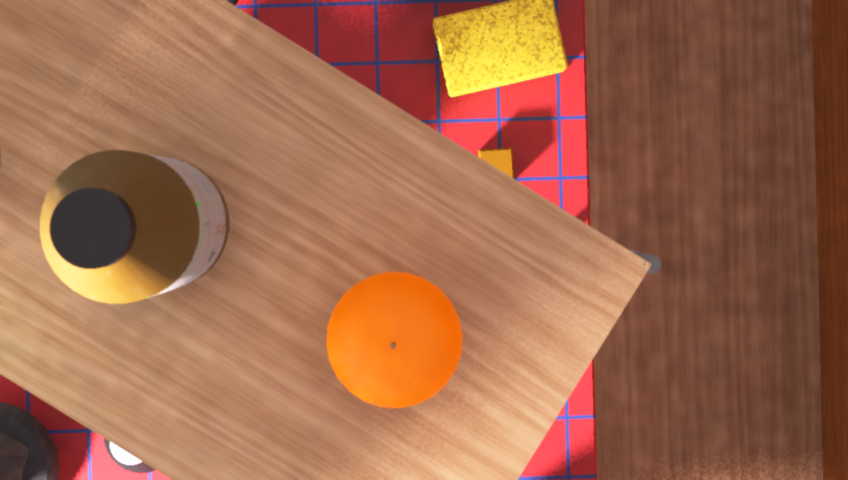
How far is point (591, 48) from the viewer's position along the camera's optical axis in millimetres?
2235

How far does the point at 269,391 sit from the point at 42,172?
149 mm

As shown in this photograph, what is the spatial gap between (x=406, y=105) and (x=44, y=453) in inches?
15.82

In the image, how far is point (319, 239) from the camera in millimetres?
845

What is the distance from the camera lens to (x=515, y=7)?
1410 mm

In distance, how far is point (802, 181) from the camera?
7.343 feet

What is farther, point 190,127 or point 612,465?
point 612,465

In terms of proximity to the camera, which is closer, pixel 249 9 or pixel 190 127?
pixel 190 127

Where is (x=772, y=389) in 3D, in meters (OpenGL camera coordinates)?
(0.438, -0.188, -2.243)

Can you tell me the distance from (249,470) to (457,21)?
25.18 inches

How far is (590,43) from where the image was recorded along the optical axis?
2.23 metres

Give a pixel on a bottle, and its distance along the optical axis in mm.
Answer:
(132, 225), 661 mm

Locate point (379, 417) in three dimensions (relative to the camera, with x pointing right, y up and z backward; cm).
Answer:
(-2.1, -8.4, -84.6)

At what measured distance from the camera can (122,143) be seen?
0.84 m

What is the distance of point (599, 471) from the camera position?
7.367 feet

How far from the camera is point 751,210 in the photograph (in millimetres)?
2239

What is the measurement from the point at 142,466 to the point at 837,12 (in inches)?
44.27

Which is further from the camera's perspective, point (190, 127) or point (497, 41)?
point (497, 41)
